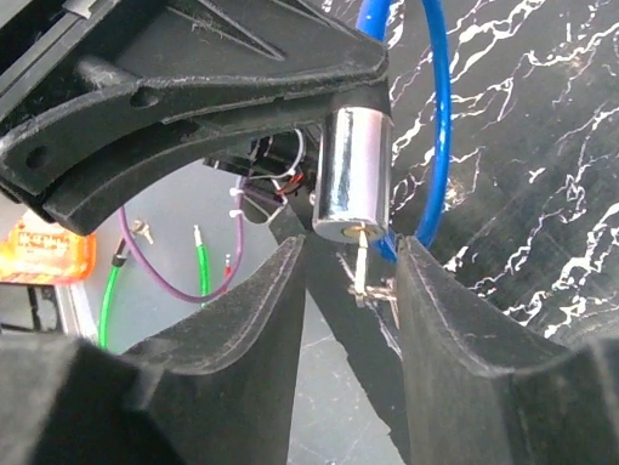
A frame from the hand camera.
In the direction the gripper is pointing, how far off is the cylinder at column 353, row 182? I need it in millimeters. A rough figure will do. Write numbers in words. Twenty-four millimetres.
